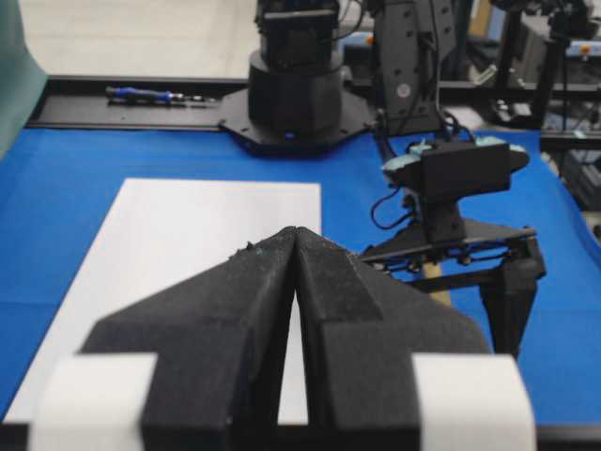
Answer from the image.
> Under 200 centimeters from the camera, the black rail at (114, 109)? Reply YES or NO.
YES
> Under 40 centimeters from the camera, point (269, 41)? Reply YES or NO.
NO
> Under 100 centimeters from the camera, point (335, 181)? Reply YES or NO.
YES
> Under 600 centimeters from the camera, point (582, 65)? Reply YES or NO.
YES
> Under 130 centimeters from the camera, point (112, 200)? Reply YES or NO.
YES
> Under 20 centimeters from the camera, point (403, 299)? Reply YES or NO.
YES
